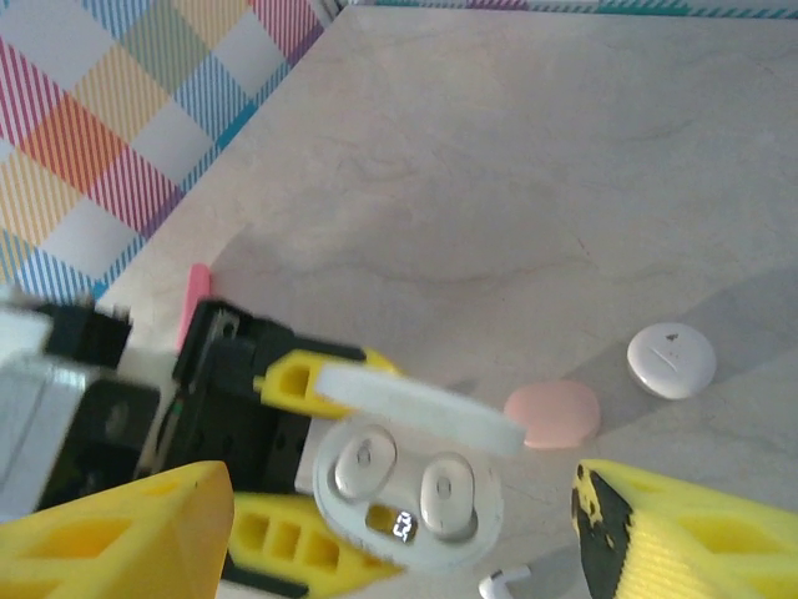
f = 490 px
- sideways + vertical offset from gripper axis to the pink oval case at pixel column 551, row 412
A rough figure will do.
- 10 centimeters right, 13 centimeters down
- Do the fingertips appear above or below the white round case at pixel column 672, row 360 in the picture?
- below
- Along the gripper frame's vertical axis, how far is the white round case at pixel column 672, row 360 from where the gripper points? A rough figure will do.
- 9 centimeters down
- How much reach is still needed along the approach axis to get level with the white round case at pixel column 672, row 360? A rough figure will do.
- about 19 centimeters
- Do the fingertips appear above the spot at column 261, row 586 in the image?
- yes
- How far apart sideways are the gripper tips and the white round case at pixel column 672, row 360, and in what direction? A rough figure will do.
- 17 centimeters right
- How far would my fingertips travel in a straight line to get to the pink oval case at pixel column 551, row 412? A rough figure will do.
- about 24 centimeters
